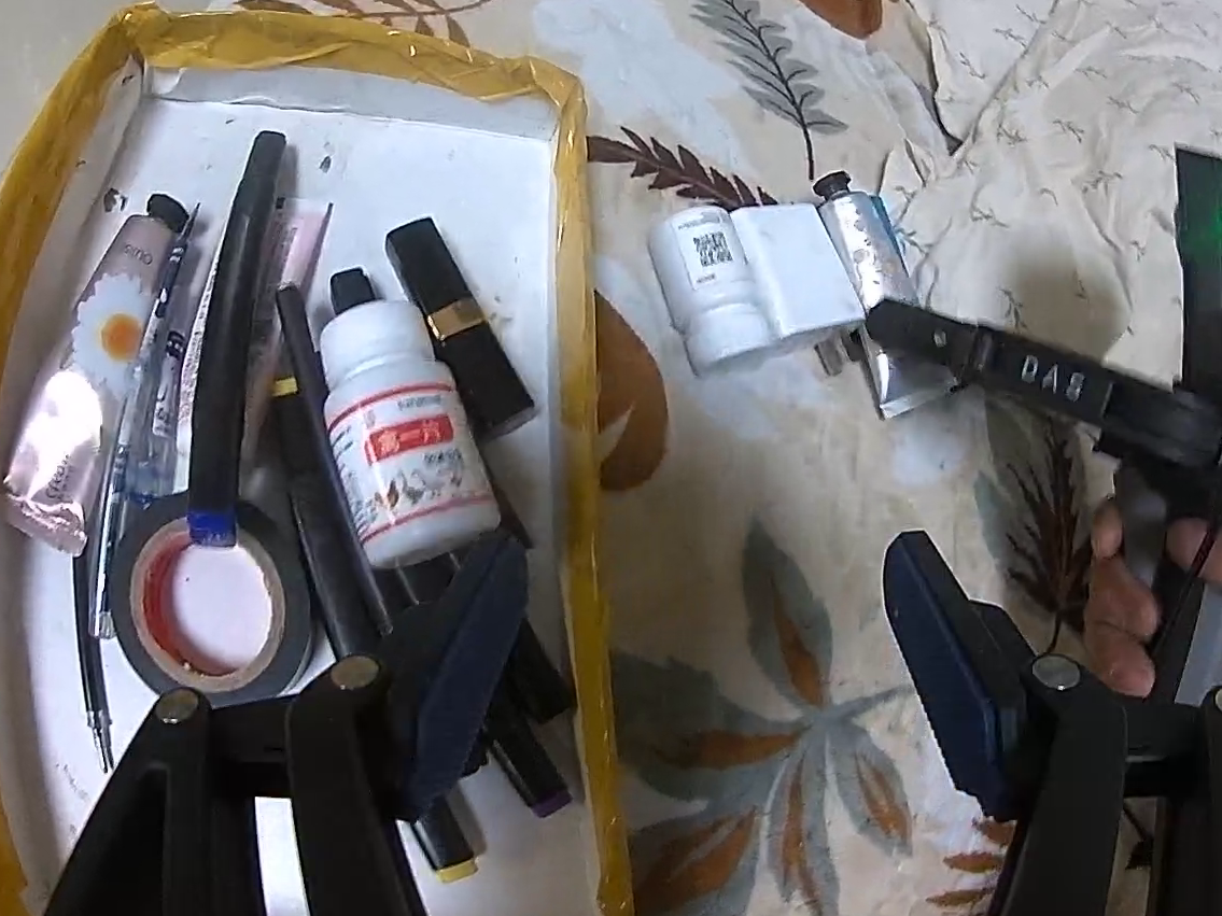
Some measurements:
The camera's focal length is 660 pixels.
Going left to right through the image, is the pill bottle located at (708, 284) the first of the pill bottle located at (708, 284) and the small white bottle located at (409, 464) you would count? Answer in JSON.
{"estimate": "no"}
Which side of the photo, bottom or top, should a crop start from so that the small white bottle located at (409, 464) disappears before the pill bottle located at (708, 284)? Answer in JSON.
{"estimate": "bottom"}
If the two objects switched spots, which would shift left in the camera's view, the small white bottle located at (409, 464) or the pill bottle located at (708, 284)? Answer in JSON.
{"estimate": "the pill bottle"}
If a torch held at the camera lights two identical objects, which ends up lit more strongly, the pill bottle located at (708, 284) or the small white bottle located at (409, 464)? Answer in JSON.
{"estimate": "the small white bottle"}
